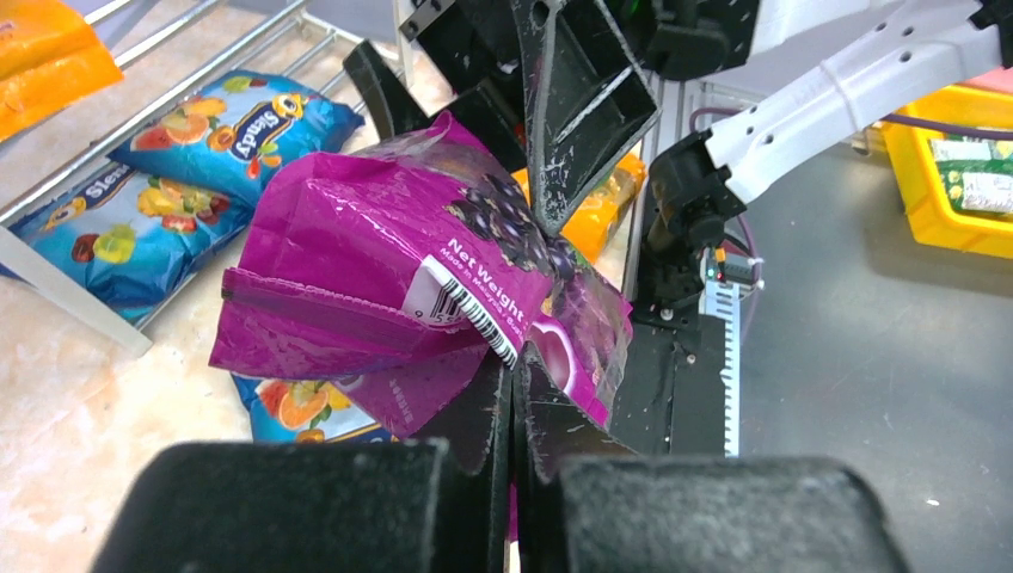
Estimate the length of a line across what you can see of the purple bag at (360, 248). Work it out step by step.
Real size ≈ 8.8 cm
Edges: (241, 259), (539, 233)
Size in pixels = √((539 − 241)² + (259 − 233)²) = 299 px
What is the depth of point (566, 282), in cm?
18.3
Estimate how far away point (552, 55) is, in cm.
20.0
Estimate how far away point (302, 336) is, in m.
0.13
